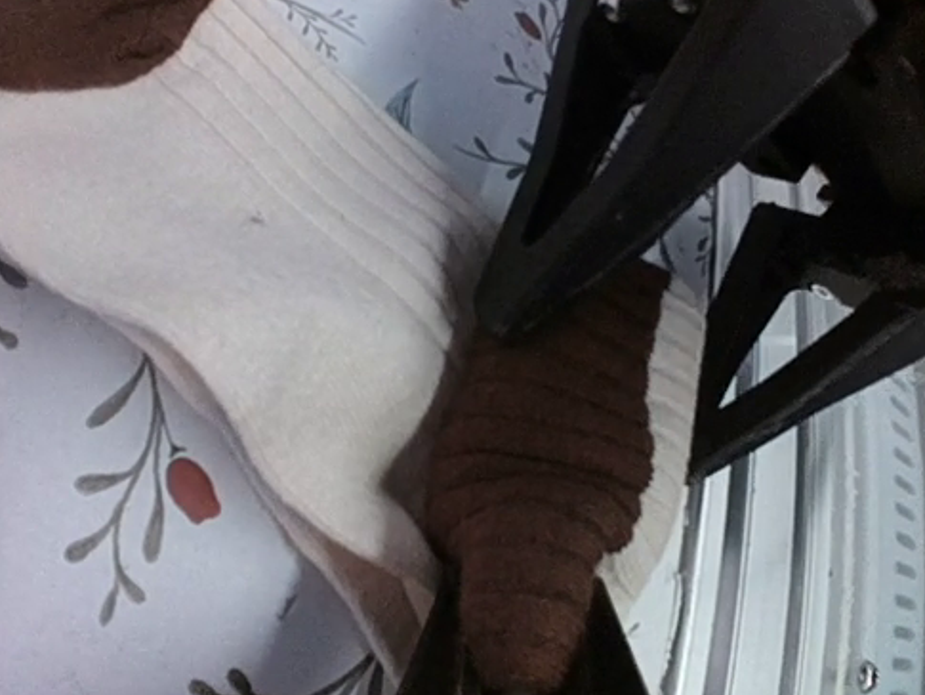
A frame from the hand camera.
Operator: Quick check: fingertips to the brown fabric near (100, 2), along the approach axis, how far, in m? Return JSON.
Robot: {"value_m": 0.037}
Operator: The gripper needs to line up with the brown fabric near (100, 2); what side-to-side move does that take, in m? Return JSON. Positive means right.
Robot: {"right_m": -0.072}
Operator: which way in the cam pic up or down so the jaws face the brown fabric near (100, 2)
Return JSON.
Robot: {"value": "up"}
